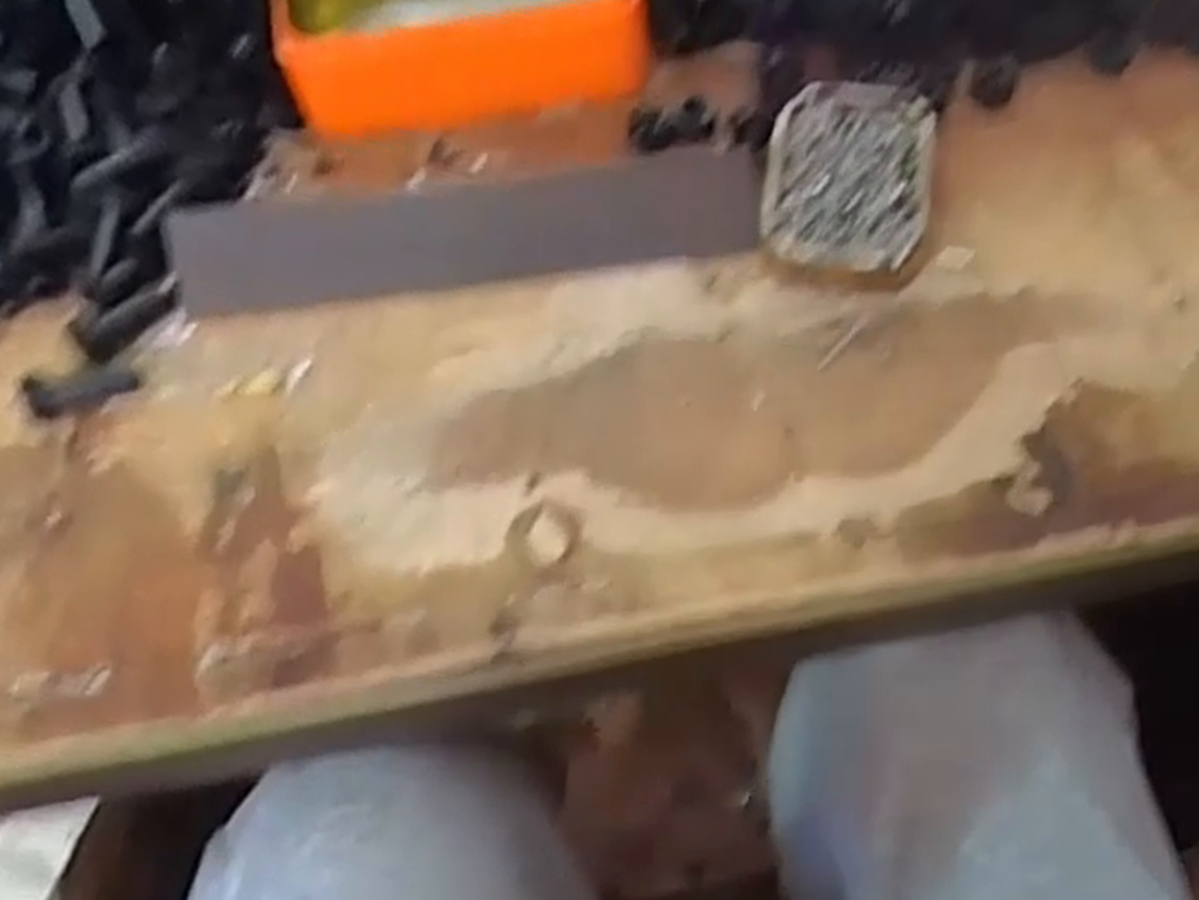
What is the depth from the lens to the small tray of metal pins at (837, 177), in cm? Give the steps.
Opposite edges: (848, 81), (848, 271)
Physical span parallel to the image plane ≈ 7.5 cm
Apparent span = 271 − 81 = 190 px
Focal length ≈ 1200 px
Distance = focal length × physical span ÷ apparent span = 1200 × 7.5 ÷ 190 = 47.4 cm
